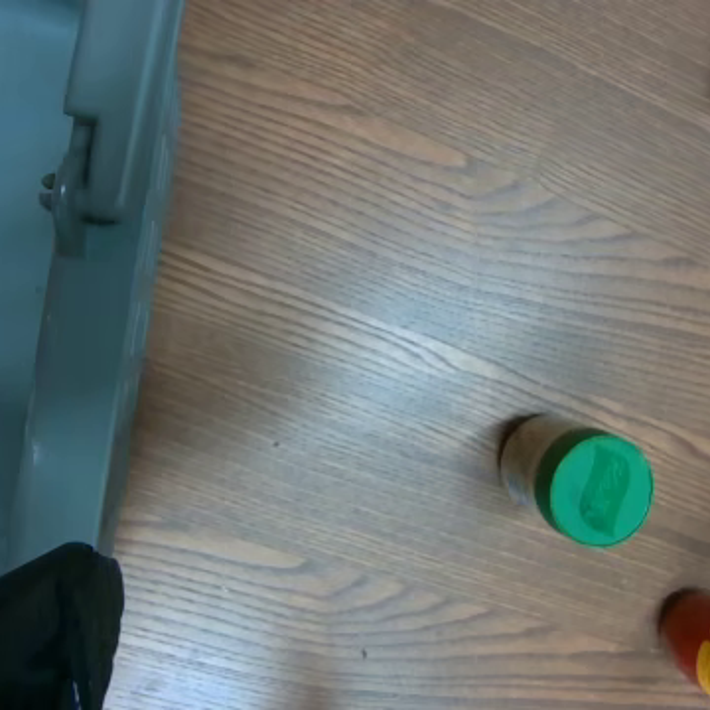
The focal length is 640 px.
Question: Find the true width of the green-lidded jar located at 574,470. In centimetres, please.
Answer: I'd estimate 5.9 cm.

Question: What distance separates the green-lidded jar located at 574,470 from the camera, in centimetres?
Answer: Close to 36.0 cm.

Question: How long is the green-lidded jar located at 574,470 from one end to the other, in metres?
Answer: around 0.101 m

